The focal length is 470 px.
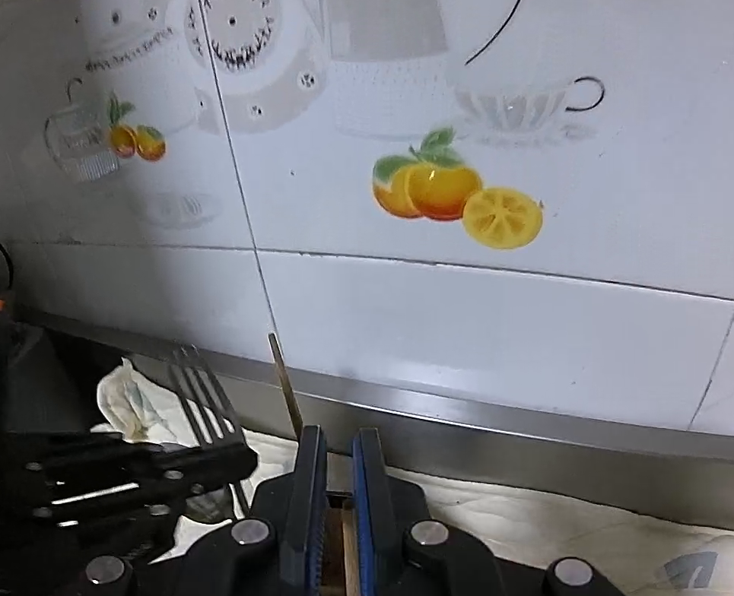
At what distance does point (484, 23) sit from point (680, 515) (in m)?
0.369

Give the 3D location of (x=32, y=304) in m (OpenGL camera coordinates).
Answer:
(-0.491, -0.005, -0.560)

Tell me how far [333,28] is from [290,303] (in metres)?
0.204

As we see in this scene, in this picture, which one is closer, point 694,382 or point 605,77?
point 605,77

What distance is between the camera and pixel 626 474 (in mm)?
282

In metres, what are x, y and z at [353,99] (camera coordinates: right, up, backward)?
(-0.007, 0.113, -0.249)

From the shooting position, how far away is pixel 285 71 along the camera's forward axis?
0.253 metres

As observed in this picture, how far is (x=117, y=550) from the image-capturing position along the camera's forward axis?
130mm

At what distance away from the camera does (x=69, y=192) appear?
1.279 ft

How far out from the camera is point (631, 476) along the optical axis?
281mm

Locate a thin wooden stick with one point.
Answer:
(350, 559)

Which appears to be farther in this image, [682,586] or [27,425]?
[27,425]

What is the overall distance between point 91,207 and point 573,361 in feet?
1.423

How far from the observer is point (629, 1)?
165 mm

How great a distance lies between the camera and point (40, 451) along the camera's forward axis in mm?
179

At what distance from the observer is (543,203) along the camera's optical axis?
0.792 ft

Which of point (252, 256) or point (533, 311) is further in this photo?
point (252, 256)

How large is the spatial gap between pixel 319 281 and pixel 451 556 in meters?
0.271
